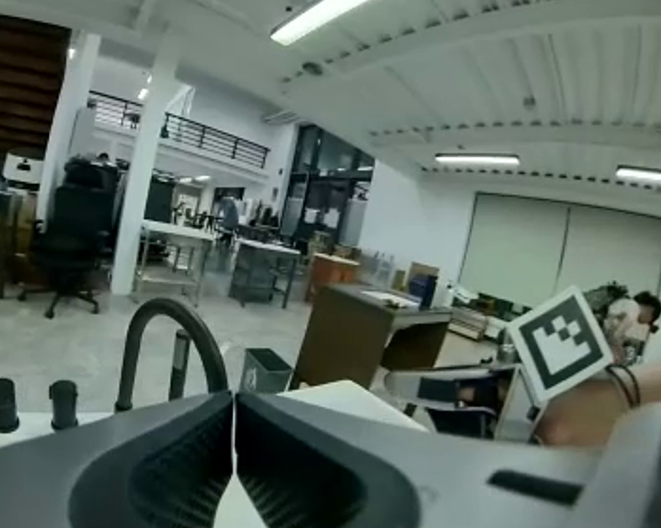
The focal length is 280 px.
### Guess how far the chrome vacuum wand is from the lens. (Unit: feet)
Not visible.

### What distance is the surface at 417,320 from the camera at in feet?
5.0 feet.

### farther from camera: the surface at 281,316 or the surface at 146,237?
The surface at 281,316.

### Estimate the true distance between the spout at 131,360 and the surface at 254,133. (Unit: feet)
18.0 feet.

